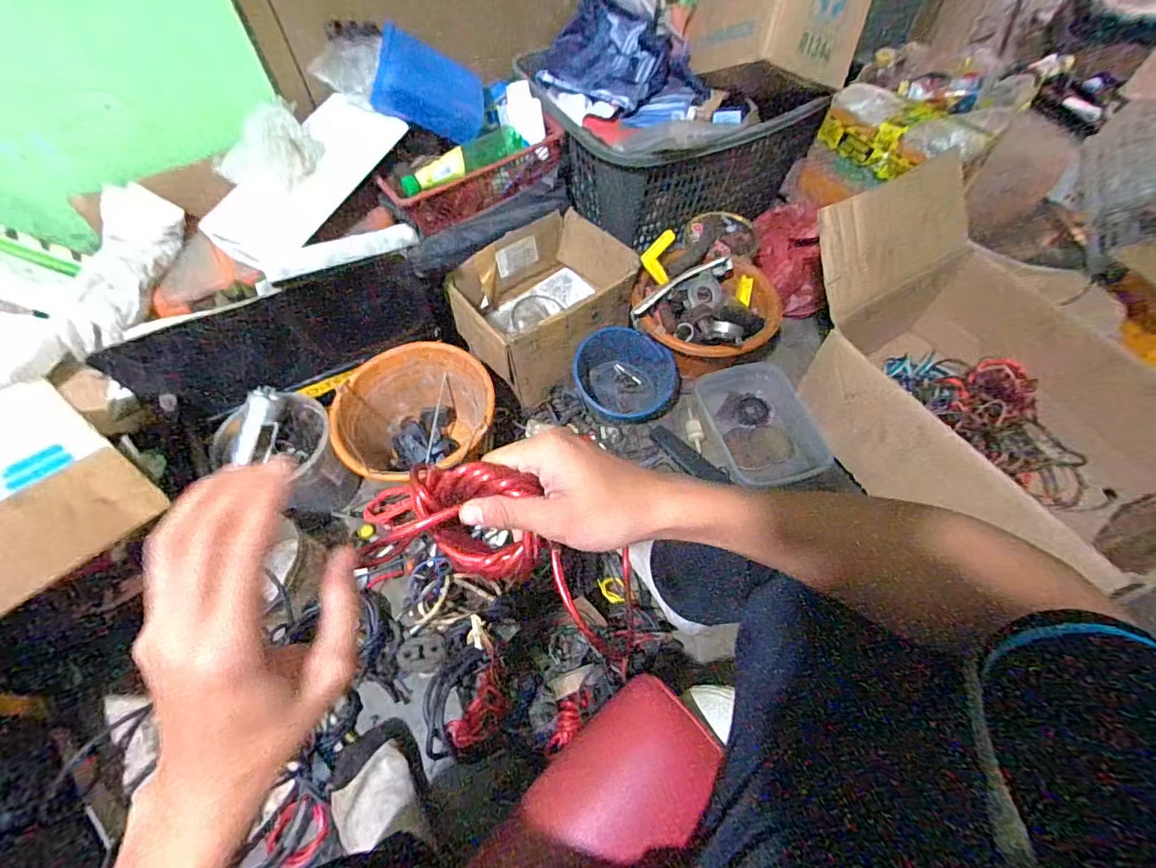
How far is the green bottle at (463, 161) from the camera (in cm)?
86.3
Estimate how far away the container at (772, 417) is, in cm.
91.5
